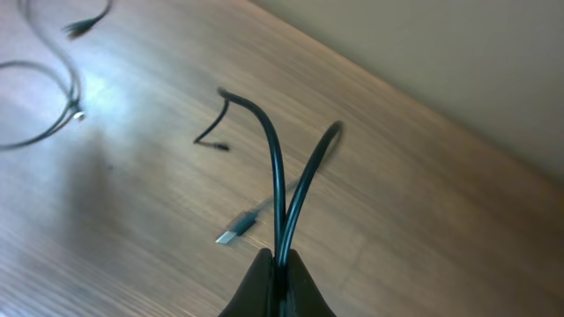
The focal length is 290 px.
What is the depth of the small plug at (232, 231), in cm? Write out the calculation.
Physical size ≈ 6.6 cm
Opposite edges: (220, 243), (254, 212)
Size in the image = √((254 − 220)² + (243 − 212)²) = 46 px
Depth = focal length × physical size ÷ size in the image = 290 × 6.6 ÷ 46 = 41.6 cm
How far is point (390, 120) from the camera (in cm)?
52.9
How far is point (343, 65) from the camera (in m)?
0.545
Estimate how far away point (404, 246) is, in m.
0.464
